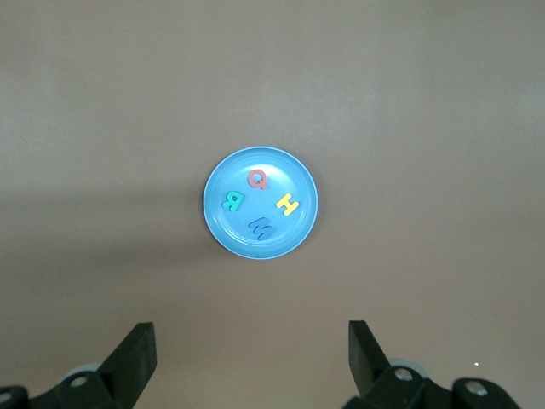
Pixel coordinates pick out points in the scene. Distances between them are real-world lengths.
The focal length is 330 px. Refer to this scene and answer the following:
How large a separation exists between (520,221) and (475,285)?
14.9 centimetres

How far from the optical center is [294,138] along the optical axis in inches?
22.66

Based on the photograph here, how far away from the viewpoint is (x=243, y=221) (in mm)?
591

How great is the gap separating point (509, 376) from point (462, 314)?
18.2cm

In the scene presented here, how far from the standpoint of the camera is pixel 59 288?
1.945 feet

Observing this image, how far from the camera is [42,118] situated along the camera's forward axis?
544 millimetres

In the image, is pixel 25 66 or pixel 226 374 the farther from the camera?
pixel 226 374

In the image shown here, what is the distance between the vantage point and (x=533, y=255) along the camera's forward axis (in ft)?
2.097

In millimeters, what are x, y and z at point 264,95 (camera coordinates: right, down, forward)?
(-17, -187, 561)

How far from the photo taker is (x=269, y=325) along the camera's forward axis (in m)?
0.630

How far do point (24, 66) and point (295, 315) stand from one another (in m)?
0.631

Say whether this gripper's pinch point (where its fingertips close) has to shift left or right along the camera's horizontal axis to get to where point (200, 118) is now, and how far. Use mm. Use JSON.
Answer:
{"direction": "left", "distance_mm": 115}

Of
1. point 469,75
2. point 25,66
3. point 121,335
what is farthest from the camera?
point 121,335

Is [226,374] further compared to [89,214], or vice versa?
[226,374]

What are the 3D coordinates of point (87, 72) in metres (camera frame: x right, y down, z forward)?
(-0.308, -0.219, 0.537)

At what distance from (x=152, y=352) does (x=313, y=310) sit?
0.520 meters

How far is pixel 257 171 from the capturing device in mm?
577

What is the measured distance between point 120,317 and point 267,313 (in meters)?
0.275

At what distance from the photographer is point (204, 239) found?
59.5cm

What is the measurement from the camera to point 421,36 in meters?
0.559

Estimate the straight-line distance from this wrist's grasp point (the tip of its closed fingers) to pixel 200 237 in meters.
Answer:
0.448

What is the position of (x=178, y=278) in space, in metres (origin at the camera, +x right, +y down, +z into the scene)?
(-0.176, 0.133, 0.604)

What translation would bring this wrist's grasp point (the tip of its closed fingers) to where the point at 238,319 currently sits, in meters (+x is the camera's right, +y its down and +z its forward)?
(-0.057, 0.157, 0.461)

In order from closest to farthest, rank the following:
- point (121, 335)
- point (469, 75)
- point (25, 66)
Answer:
point (25, 66) → point (469, 75) → point (121, 335)

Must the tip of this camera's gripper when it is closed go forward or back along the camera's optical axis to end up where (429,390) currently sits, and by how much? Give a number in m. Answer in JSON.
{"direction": "back", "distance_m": 0.064}

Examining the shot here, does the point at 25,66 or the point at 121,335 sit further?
the point at 121,335

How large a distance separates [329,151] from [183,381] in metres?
0.521
